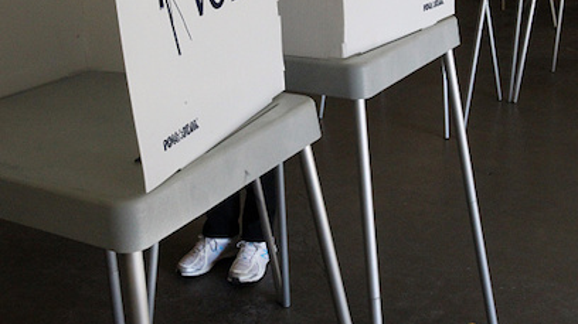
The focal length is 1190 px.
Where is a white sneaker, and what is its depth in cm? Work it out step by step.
Position in the image: (204, 255)
Edges: (179, 272), (230, 239)
Apparent size = sqrt((230 - 179)^2 + (272 - 239)^2) = 61 px
True size ≈ 19.1 cm
Depth = focal length * true size / apparent size = 1190 * 19.1 / 61 = 372.6 cm
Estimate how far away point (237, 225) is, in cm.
383.8
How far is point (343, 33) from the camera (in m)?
2.726
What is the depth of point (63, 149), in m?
2.467
